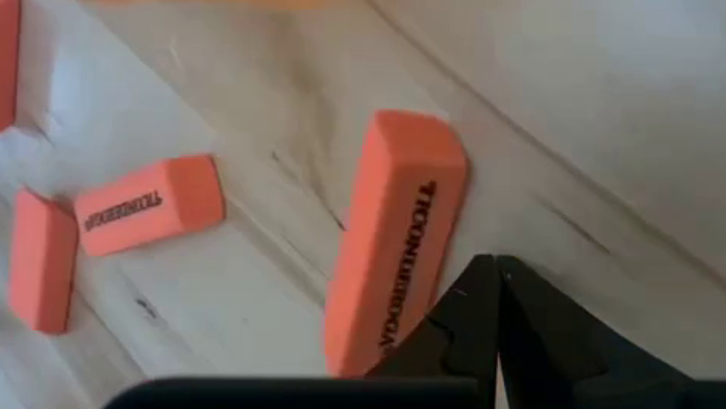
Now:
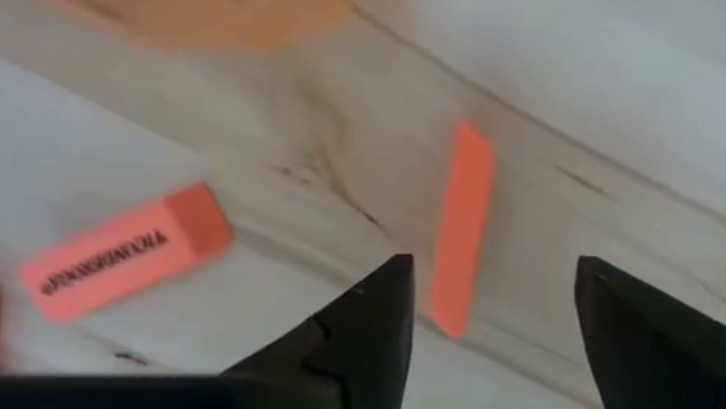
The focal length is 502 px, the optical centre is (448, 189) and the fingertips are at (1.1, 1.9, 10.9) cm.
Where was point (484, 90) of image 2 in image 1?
[475, 92]
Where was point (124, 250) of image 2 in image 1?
[134, 204]
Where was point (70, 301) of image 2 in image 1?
[99, 241]
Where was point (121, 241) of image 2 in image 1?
[133, 195]
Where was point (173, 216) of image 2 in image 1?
[168, 180]
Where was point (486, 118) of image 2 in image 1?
[470, 127]
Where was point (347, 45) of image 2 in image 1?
[341, 26]
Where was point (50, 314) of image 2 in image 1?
[88, 248]
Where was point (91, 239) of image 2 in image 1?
[116, 189]
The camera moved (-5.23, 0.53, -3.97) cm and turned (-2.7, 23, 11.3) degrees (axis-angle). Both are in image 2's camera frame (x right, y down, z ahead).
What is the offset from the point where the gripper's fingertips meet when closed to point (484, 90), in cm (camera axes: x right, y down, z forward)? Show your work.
Same point in image 1: (475, 92)
Lens distortion: small
Corrected for the turn = (475, 92) rotated by (2.7, -23, -11.3) degrees = (242, 77)
Parallax in x = 242 - 484 = -242 px
Pixels from centre = 242 - 448 = -206 px
Depth = (focal length * move right - pixels from centre * move ahead) / parallax = (502 * (-5.23) - (-206) * (-3.97)) / (-242) = (-2625.46 - 817.82) / (-242) = -3443.28 / (-242) = 14.2 cm
Right of the camera = (x - centre x) * depth / focal length = (484 - 448) * 14.2 / 502 = 1.0 cm
Down from the camera = (y - centre y) * depth / focal length = (90 - 189) * 14.2 / 502 = -2.8 cm
From the fingertips = (right, down, depth) - fingertips = (1.0, -2.8, 14.2) - (1.1, 1.9, 10.9) = (-0.1, -4.7, 3.3) cm
Is that point where the fingertips would close? no
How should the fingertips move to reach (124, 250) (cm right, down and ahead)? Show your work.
Same point in image 1: (134, 204)
Lens distortion: small
Corrected for the turn = (134, 204) rotated by (2.7, -23, -11.3) degrees = (-252, 298)
Parallax in x = -252 - 124 = -376 px
Pixels from centre = -252 - 448 = -700 px
Depth = (focal length * move right - pixels from centre * move ahead) / parallax = (502 * (-5.23) - (-700) * (-3.97)) / (-376) = (-2625.46 - 2779) / (-376) = -5404.46 / (-376) = 14.4 cm
Right of the camera = (x - centre x) * depth / focal length = (124 - 448) * 14.4 / 502 = -9.3 cm
Down from the camera = (y - centre y) * depth / focal length = (250 - 189) * 14.4 / 502 = 1.7 cm
From the fingertips = (right, down, depth) - fingertips = (-9.3, 1.7, 14.4) - (1.1, 1.9, 10.9) = (-10.4, -0.2, 3.5) cm
Is that point where the fingertips would close? no
